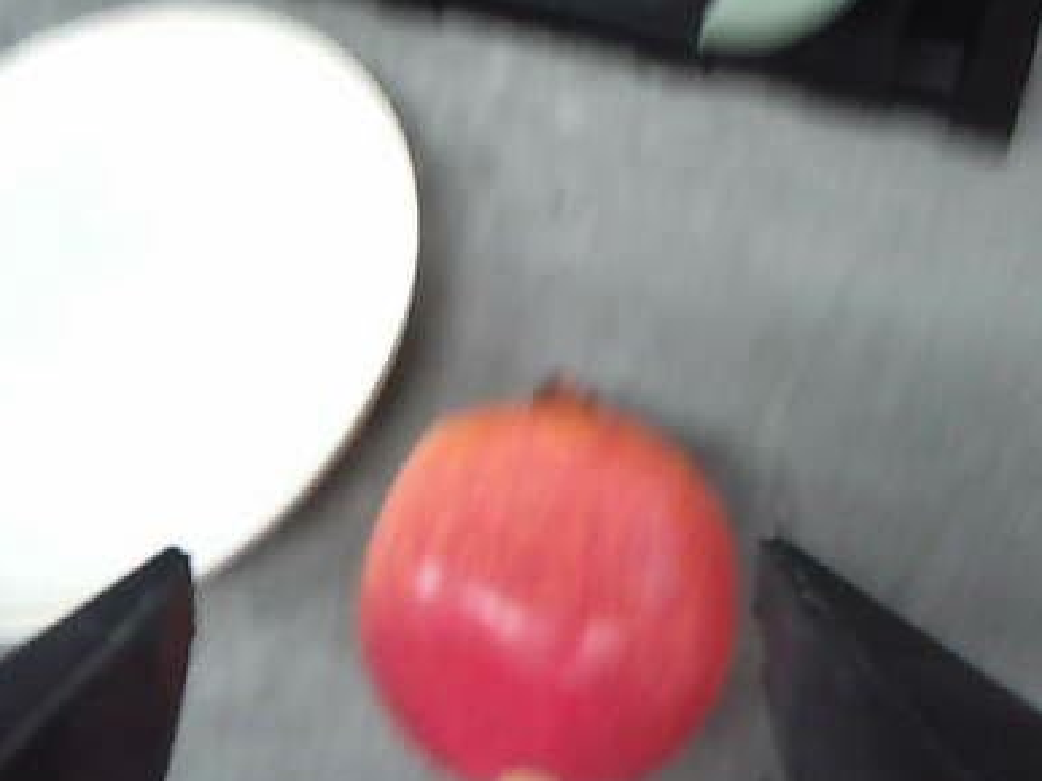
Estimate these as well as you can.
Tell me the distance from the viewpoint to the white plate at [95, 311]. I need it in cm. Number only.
37.1
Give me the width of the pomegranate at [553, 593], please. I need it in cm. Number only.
7.3
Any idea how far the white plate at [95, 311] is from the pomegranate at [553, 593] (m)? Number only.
0.206
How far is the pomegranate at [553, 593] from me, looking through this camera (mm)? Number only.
218
